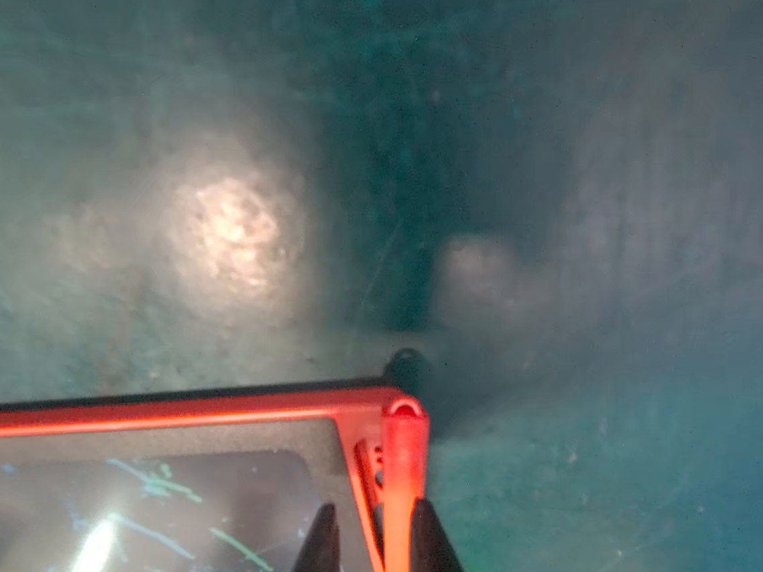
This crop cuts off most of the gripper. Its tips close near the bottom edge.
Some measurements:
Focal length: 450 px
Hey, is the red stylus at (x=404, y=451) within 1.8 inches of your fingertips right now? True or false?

True

